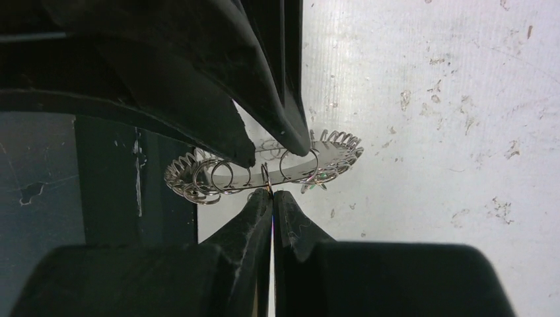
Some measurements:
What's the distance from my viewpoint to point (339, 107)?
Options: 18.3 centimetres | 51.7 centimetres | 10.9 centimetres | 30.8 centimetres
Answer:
30.8 centimetres
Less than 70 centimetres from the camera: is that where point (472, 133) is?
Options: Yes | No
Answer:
Yes
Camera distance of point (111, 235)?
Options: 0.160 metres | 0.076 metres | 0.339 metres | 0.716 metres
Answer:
0.339 metres
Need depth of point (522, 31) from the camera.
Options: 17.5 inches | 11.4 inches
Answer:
11.4 inches
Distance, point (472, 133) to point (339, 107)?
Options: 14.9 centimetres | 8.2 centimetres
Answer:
14.9 centimetres
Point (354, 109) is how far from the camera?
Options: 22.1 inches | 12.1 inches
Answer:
12.1 inches
